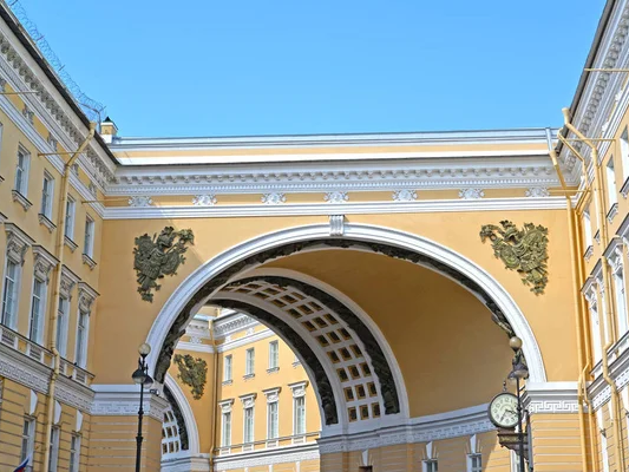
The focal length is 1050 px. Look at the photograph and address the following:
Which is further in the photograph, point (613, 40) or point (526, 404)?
point (526, 404)

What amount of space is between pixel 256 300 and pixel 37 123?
579 inches

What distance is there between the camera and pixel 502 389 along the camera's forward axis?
32.7 metres

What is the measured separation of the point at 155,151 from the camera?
99.2 feet

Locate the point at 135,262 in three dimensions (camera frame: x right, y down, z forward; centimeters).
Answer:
(-495, 73, 2909)

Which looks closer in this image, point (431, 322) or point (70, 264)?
point (70, 264)

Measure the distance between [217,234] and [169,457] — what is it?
25.8 meters

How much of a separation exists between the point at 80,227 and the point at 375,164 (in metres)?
8.13

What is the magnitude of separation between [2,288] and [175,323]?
7153mm

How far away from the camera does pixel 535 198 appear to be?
95.2 ft

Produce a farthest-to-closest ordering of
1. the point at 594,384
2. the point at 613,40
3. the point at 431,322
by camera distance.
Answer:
1. the point at 431,322
2. the point at 594,384
3. the point at 613,40

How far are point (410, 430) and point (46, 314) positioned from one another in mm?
14950

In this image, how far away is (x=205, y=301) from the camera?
30770mm

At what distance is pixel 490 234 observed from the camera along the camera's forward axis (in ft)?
94.5

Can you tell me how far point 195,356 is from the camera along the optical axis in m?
52.1

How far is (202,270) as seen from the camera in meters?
28.8

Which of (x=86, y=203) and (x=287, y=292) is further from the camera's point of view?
(x=287, y=292)

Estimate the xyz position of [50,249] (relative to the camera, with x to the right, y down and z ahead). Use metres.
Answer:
(-6.35, 0.33, 25.35)

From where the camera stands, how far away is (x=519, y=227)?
28832mm

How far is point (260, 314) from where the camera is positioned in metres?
39.0

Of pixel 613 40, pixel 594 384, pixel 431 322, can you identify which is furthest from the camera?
pixel 431 322

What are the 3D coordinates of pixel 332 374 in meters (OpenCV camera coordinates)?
(0.67, 5.24, 39.75)

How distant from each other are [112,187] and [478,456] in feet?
46.8
